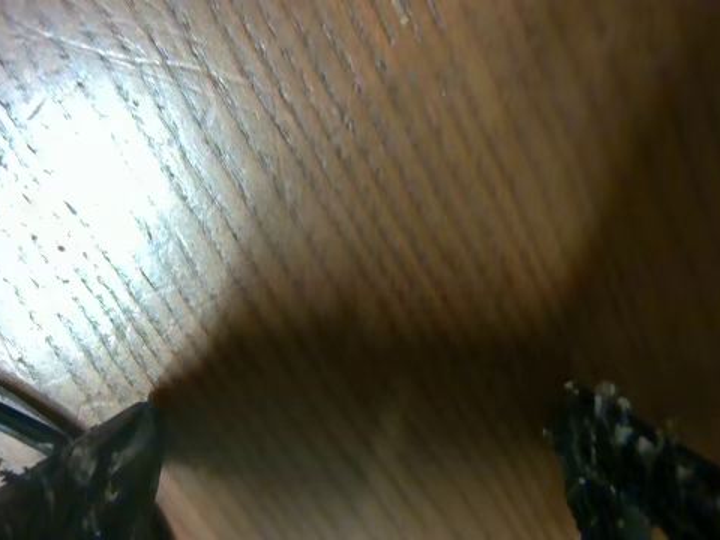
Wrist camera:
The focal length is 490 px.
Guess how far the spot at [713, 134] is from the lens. roughly 75 millimetres
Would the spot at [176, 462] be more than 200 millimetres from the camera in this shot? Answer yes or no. no
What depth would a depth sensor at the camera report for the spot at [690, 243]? roughly 80 millimetres
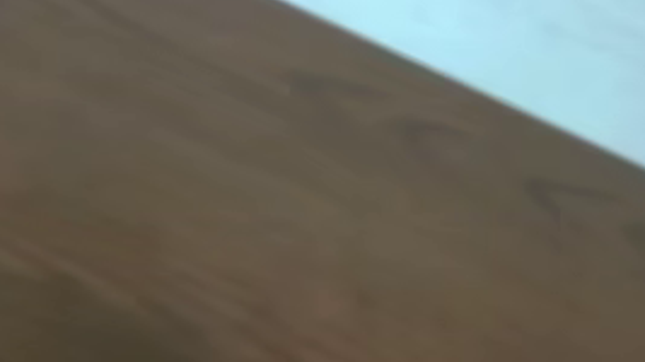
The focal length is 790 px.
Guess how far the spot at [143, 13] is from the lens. roughly 601 millimetres
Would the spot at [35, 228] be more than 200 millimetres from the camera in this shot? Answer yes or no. yes
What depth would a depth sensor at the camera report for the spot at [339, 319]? roughly 453 millimetres
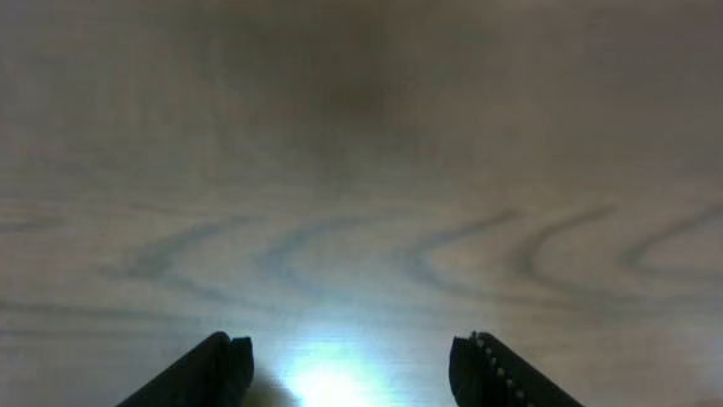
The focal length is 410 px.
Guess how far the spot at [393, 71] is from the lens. roughly 341 millimetres
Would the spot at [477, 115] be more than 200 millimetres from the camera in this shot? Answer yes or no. yes
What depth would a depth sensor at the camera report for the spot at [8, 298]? roughly 298 millimetres
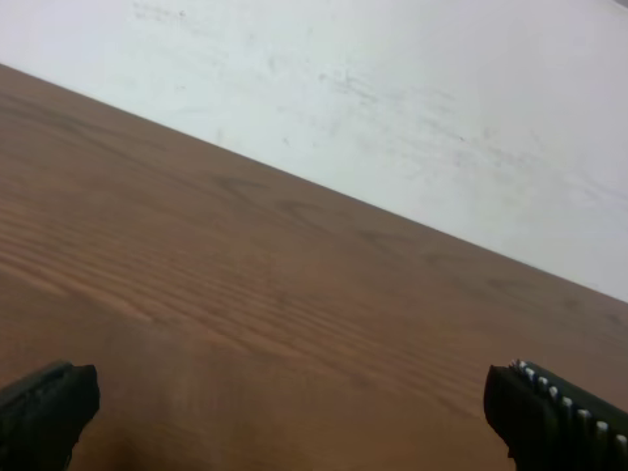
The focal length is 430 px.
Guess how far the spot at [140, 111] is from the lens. roughly 571 millimetres
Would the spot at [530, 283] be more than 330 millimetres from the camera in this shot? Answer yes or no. yes
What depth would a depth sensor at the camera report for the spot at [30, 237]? roughly 318 millimetres
